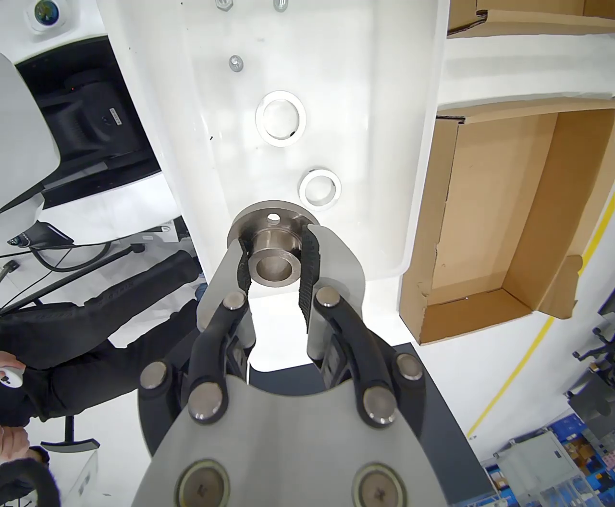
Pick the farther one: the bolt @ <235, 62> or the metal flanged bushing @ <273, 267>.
bolt
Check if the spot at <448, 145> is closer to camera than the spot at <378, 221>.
Yes.
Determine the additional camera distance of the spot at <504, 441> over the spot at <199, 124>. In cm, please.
339.0
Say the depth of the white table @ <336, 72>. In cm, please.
21.7
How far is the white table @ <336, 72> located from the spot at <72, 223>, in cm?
76.3
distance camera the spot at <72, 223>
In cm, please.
60.5
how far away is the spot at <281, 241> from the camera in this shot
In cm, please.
12.9
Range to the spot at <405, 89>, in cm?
23.1
